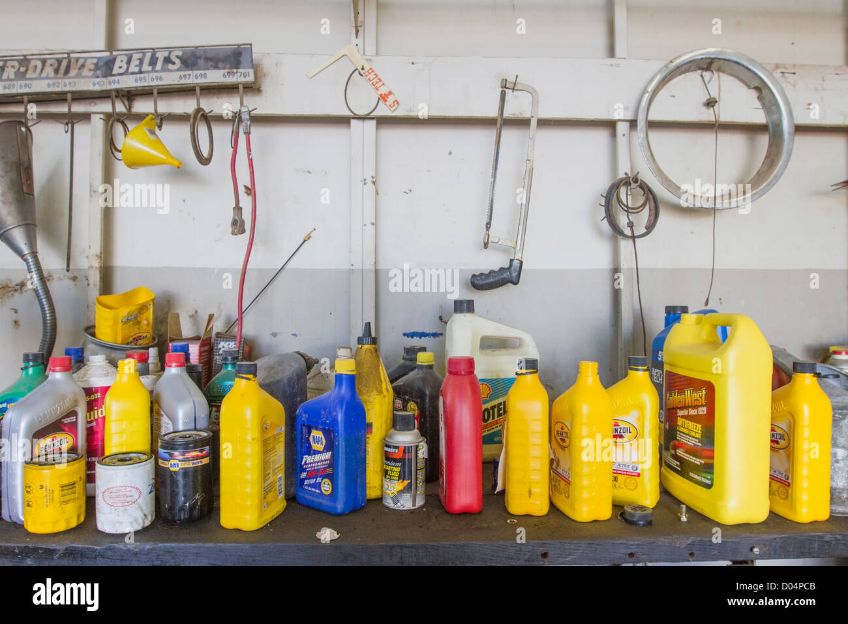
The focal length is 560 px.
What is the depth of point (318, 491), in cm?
79.3
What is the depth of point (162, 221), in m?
1.131
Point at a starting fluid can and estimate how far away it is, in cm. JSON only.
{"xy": [404, 463], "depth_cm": 78.6}
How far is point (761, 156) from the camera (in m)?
1.173
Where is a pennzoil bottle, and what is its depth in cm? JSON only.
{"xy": [252, 454], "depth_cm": 71.8}
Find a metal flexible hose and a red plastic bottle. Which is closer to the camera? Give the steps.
Metal flexible hose: at (42, 304), depth ≈ 101.6 cm
Red plastic bottle: at (460, 438), depth ≈ 76.7 cm
Compare the depths: 76.7 < 101.6
Closer: red plastic bottle
